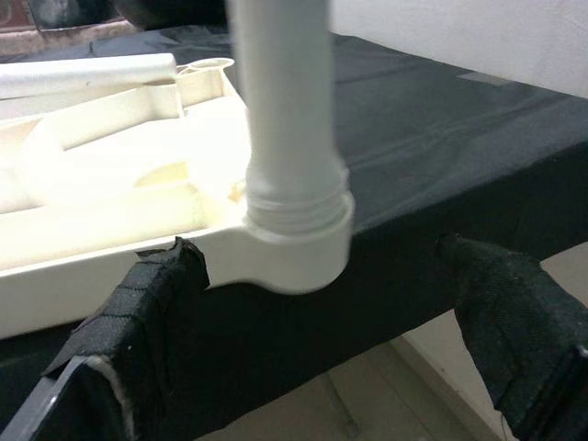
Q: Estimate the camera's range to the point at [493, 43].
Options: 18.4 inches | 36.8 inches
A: 18.4 inches
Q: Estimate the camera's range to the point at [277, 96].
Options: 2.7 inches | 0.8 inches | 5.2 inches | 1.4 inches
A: 5.2 inches
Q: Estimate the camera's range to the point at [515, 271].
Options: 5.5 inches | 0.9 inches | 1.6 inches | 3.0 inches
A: 3.0 inches
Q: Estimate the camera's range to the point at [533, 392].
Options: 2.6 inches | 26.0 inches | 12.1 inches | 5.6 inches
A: 2.6 inches
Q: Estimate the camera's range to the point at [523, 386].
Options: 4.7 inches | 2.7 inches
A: 2.7 inches
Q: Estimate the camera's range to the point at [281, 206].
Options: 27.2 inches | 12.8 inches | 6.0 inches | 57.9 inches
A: 6.0 inches
